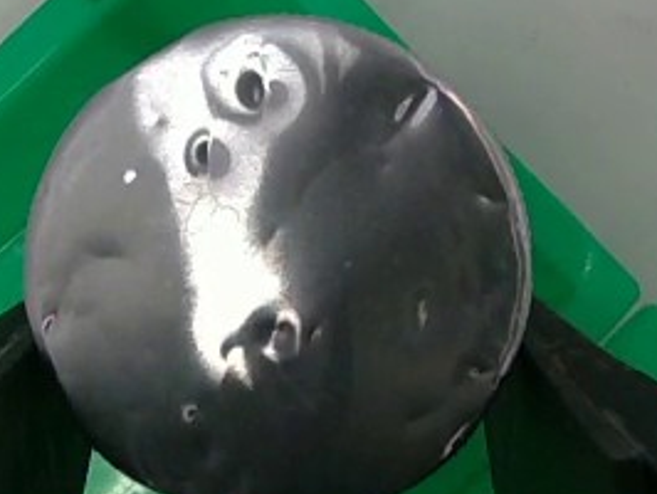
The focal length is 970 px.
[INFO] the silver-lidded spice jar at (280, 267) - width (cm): 6
